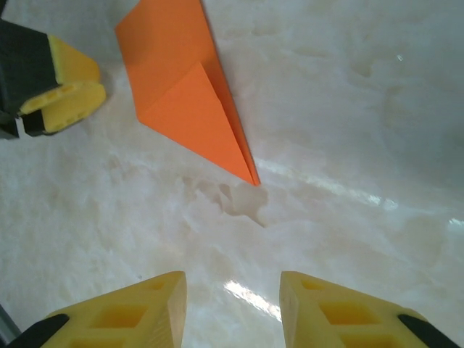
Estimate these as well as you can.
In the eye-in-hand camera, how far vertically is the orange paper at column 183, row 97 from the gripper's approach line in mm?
up 34mm
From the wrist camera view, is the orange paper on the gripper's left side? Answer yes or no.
yes
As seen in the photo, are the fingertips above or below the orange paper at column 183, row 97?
below
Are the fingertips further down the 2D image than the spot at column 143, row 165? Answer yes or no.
yes
